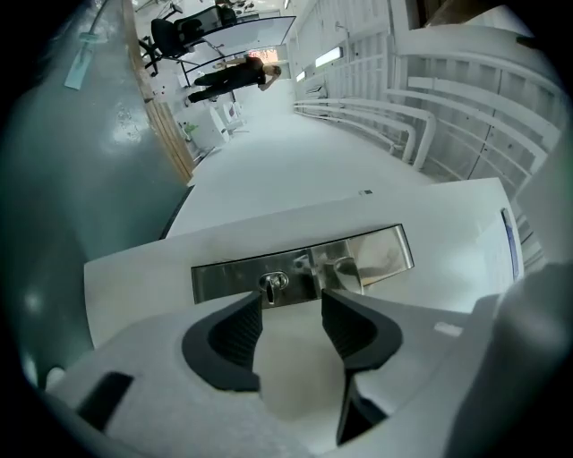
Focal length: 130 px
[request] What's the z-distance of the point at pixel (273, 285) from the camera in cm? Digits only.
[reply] 16.6
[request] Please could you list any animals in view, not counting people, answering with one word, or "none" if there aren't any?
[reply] None
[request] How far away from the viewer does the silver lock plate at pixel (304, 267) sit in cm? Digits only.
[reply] 17.2
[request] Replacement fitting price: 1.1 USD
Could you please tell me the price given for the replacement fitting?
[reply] The replacement fitting is priced at 1.1 USD.
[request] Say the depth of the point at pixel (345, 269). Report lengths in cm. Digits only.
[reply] 15.7
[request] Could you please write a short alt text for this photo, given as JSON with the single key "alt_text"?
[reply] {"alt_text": "A gripper with black ridged fingers in front of a white surface with a shiny metal plate set into it"}
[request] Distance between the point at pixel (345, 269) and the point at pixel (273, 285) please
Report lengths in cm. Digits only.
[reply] 9.3
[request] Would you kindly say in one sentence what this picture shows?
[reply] A wide-angle view looks past a pair of gripper fingers towards a metal fitting on a white surface, with a bright room and a person in dark clothes beyond.
